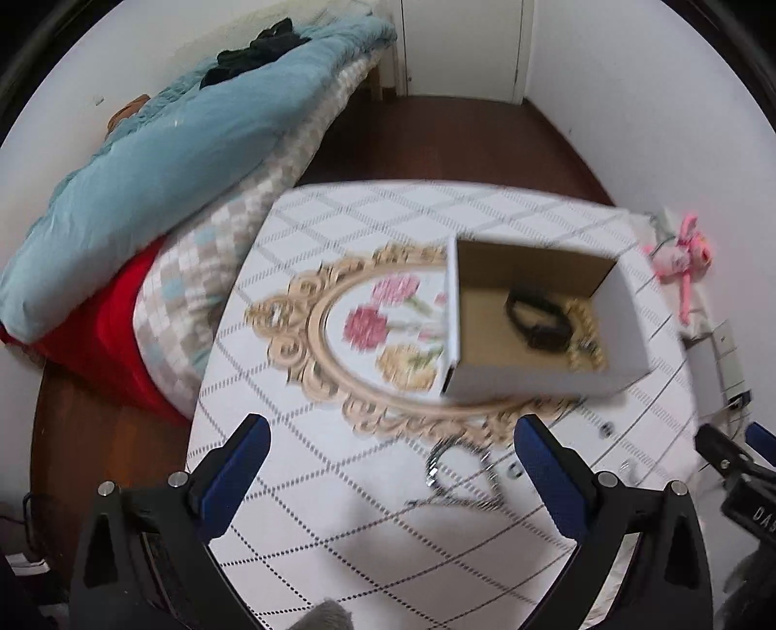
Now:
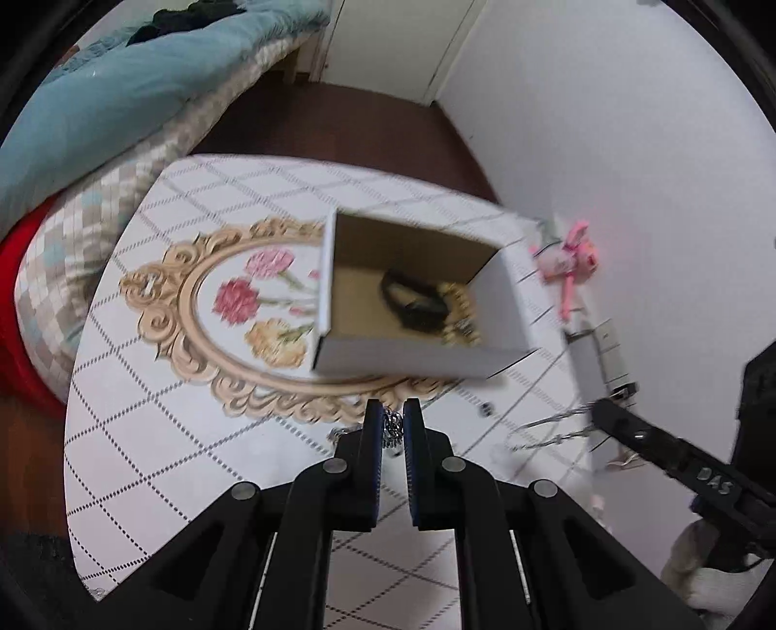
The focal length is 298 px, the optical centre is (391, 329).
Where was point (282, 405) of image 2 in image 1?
[412, 427]
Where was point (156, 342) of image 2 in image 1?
[286, 368]
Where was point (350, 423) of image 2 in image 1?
[477, 444]
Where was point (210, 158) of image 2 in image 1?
[319, 188]
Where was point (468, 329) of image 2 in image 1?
[592, 346]
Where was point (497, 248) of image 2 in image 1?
[615, 259]
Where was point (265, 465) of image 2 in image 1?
[391, 483]
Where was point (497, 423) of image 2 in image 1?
[616, 443]
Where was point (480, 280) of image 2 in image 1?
[601, 294]
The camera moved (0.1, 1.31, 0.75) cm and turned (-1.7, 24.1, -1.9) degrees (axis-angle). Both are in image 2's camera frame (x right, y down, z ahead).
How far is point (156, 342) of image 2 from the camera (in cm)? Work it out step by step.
Match in image 1: (286, 368)
Lens distortion: too large to triangulate
Depth by eye ≈ 19.2 cm
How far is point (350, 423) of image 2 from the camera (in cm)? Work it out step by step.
Match in image 1: (477, 444)
Lens distortion: too large to triangulate
Depth by eye ≈ 22.3 cm
